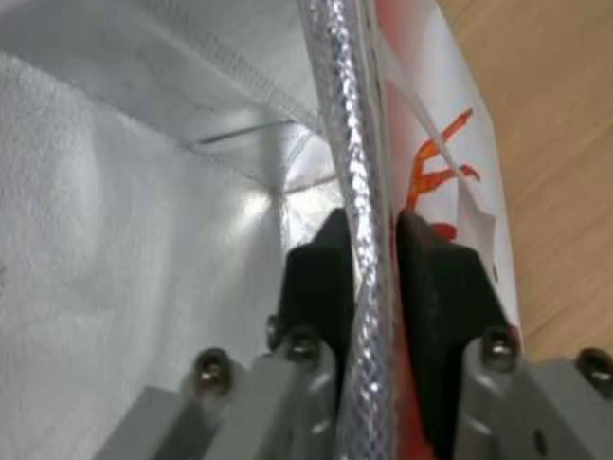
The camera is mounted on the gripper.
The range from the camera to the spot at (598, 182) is 13 in.
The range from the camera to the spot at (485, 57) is 18 in.
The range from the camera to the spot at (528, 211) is 14 in.
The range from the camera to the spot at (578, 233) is 13 in.
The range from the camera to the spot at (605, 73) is 14 in.
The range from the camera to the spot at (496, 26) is 18 in.
